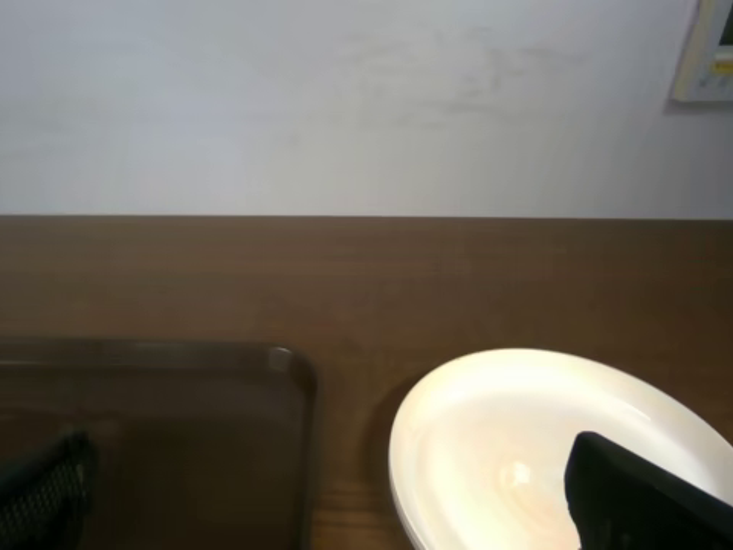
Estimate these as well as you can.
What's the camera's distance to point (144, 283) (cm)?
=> I'd estimate 48.1 centimetres.
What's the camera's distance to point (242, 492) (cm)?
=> Maybe 27.7 centimetres.
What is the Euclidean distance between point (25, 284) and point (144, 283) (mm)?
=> Estimated: 122 millimetres.
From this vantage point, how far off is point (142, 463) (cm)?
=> Depth: 29.0 centimetres.
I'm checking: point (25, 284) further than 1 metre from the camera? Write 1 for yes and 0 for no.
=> 0
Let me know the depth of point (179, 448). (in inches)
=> 11.9 inches or so.
